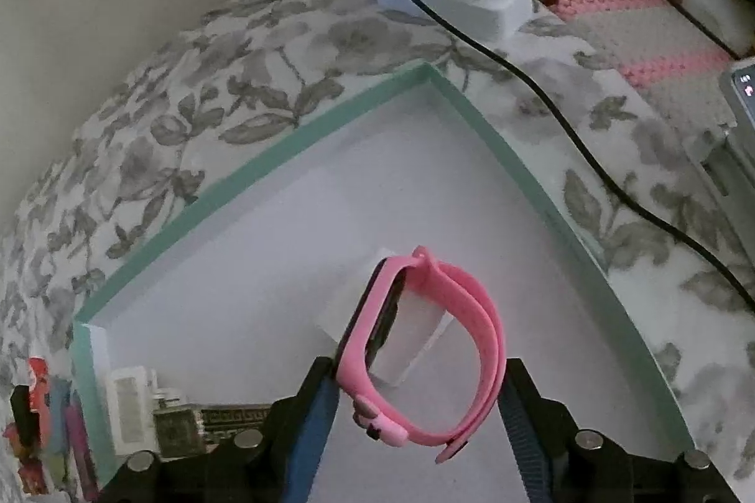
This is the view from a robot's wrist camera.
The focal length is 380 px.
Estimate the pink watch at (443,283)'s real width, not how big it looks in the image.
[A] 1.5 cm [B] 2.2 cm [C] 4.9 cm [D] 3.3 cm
[C] 4.9 cm
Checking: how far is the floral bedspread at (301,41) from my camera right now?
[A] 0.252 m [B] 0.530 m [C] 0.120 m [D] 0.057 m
[A] 0.252 m
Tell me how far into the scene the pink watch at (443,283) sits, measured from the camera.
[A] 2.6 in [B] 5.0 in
[B] 5.0 in
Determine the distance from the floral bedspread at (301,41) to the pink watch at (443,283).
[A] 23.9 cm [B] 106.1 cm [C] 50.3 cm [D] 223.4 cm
[A] 23.9 cm
